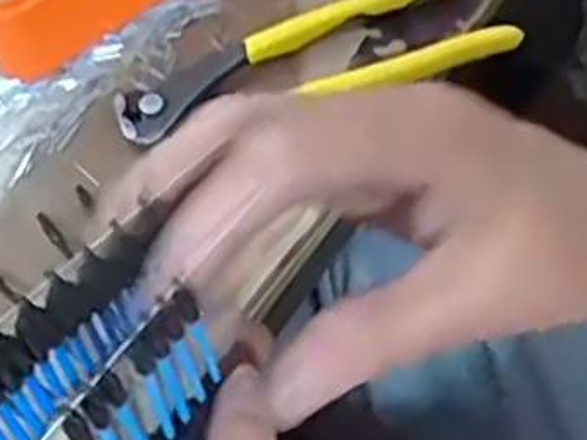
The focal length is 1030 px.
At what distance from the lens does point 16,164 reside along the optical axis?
0.41 m

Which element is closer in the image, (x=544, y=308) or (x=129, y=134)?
(x=544, y=308)

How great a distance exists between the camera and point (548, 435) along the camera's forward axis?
0.46 meters

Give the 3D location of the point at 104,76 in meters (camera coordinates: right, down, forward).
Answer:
(-0.079, -0.060, 0.431)

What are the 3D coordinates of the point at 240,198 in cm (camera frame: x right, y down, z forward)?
(-1.1, -0.5, 22.2)

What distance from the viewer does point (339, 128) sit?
9.45 inches

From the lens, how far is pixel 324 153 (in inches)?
9.25

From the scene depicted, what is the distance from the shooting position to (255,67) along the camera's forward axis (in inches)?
16.77

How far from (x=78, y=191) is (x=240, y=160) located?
19.2cm

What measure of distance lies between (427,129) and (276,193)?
1.88 inches

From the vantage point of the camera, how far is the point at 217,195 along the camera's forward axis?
0.22m

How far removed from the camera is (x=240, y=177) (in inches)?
8.82

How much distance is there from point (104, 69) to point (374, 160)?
0.727 feet

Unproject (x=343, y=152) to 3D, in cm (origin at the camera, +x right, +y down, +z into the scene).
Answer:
(1.2, -1.6, 23.8)

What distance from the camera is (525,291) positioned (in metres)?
0.25

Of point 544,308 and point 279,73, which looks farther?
point 279,73

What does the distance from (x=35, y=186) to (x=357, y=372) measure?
0.708 ft

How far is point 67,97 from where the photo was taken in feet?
1.40

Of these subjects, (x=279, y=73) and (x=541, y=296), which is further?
(x=279, y=73)

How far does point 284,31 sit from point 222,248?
0.22 meters

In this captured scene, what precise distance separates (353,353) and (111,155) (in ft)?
0.68
